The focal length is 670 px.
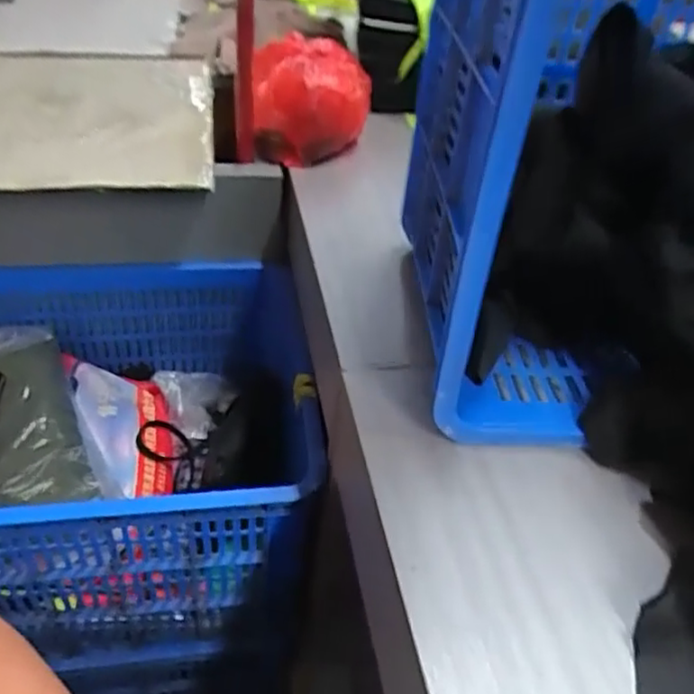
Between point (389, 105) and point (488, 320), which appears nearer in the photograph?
point (488, 320)

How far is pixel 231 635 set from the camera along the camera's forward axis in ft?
2.720

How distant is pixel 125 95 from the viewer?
99.0cm

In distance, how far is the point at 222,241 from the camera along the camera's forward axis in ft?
2.943

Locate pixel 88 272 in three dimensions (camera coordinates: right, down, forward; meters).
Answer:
(-0.350, -0.101, 0.893)

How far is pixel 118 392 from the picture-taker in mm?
926

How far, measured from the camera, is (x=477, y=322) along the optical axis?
505mm

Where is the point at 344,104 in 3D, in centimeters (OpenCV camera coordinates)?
(-0.3, -30.3, 82.5)

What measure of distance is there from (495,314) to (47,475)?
54.7 cm

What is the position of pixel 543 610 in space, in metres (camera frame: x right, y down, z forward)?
(0.129, 0.172, 0.441)

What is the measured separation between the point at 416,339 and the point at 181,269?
43.1 centimetres

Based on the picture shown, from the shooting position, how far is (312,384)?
2.457 ft

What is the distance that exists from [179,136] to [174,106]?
11.2 centimetres

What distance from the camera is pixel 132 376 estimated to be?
0.995m

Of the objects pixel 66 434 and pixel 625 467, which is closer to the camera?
pixel 625 467

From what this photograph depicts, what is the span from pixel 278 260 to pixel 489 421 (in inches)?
17.64

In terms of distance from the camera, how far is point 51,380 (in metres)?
0.863

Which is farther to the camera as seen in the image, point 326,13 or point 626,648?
point 326,13

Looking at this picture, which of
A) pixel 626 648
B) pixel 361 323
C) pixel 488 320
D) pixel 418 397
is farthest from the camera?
pixel 361 323

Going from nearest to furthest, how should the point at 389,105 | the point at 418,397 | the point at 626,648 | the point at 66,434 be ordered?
1. the point at 626,648
2. the point at 418,397
3. the point at 66,434
4. the point at 389,105

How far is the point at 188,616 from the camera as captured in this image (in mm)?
802

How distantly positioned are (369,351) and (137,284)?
1.462ft

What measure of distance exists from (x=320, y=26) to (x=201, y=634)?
95.1cm
